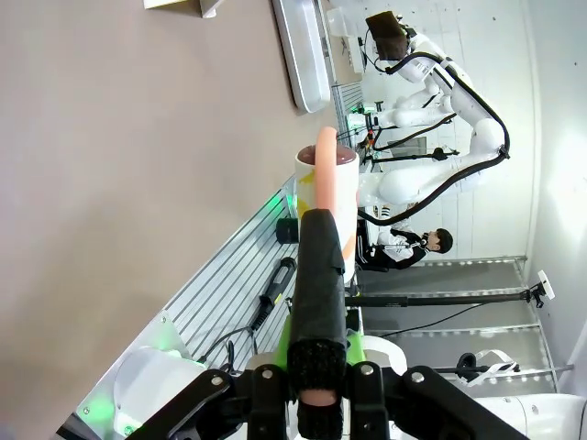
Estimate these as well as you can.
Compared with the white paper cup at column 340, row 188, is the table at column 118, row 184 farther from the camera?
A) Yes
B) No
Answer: A)
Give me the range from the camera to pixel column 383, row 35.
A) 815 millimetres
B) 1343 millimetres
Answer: A)
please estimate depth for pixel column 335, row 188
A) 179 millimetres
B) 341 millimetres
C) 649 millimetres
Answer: A)
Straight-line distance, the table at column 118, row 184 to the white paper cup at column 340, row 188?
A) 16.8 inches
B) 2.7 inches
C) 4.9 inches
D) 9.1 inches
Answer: D)
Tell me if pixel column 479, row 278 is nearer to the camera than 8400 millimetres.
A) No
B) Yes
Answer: B)
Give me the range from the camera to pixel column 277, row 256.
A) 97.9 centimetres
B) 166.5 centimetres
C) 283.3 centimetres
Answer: A)
